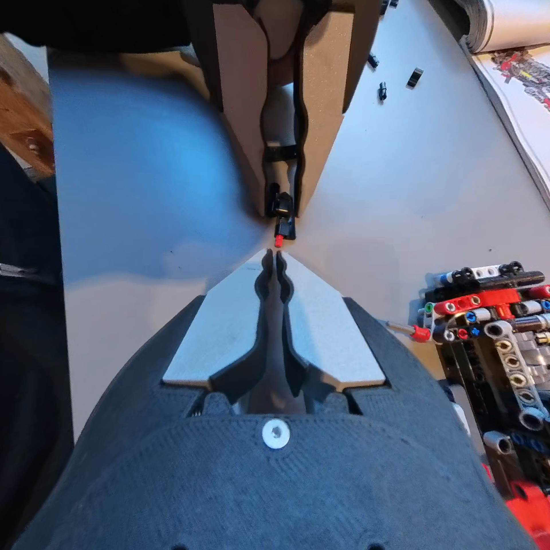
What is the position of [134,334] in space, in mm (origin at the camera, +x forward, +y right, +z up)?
(142, -86, -37)

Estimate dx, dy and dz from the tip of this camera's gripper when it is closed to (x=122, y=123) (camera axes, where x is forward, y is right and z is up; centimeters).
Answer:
(3.3, -12.2, 10.8)

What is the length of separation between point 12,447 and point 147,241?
0.129m

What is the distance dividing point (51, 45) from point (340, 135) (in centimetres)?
25.7

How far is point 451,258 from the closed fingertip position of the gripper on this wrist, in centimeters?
13.0

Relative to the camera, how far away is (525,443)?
0.104 m

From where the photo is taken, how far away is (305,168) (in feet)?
0.466

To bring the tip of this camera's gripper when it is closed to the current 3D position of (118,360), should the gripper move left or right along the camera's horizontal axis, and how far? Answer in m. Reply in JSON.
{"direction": "left", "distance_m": 0.093}

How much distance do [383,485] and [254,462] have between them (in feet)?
0.080

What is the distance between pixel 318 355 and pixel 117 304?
0.137m

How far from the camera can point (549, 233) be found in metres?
0.178

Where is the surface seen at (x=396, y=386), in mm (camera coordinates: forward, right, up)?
(63, 33, -31)

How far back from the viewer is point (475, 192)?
0.608ft

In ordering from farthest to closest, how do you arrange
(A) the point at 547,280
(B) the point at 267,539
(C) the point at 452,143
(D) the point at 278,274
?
(C) the point at 452,143 → (A) the point at 547,280 → (D) the point at 278,274 → (B) the point at 267,539

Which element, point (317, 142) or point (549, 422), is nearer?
point (549, 422)

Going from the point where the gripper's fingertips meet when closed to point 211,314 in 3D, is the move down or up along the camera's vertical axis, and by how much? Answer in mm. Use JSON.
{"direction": "down", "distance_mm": 29}

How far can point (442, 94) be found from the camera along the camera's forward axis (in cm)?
21.4

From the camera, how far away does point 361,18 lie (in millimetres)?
112

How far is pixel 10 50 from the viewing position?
2.190 feet

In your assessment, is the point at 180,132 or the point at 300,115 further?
the point at 180,132

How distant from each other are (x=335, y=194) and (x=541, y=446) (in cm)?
17.0

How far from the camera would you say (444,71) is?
0.223 meters

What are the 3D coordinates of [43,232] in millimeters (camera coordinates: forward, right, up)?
(160, -160, 30)

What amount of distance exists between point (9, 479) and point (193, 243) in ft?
0.512

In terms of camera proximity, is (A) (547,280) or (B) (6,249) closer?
(B) (6,249)

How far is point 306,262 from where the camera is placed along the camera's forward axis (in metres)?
0.162

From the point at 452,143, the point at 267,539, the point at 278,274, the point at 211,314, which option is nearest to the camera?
the point at 267,539
